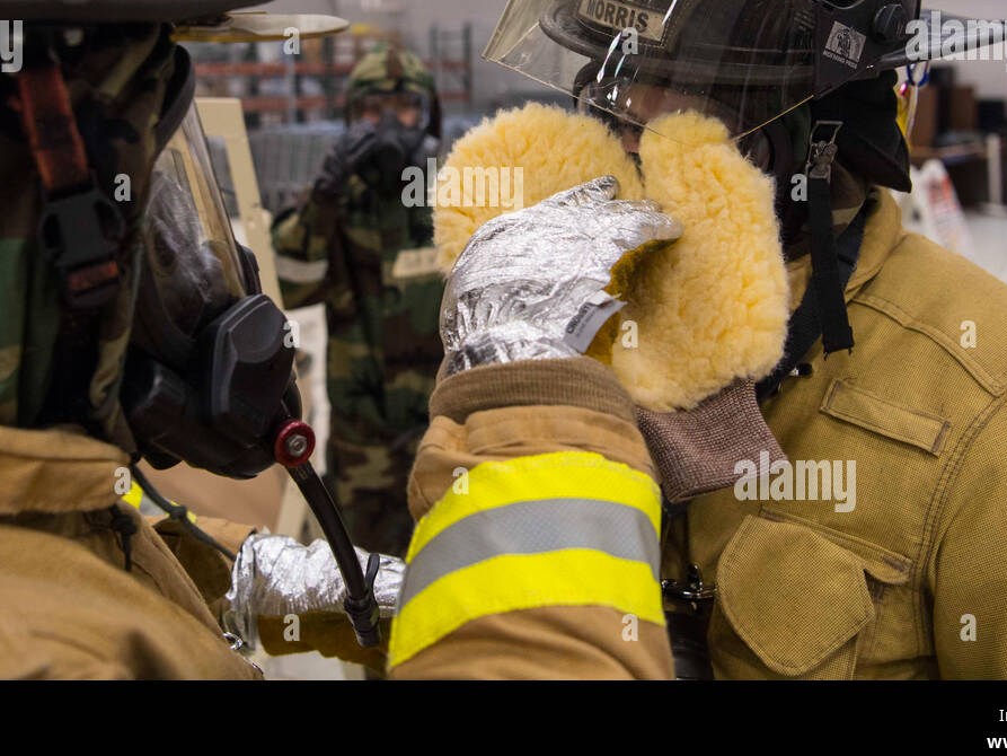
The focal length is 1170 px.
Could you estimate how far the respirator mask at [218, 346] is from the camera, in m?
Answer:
0.648m.
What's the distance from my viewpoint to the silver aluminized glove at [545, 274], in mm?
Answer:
700mm.
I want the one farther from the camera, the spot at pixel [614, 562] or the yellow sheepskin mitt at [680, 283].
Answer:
The yellow sheepskin mitt at [680, 283].
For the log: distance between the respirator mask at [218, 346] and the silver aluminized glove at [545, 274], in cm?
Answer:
19.5cm.
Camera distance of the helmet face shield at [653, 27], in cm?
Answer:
84.5cm.
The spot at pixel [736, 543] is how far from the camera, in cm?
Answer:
77.1cm.
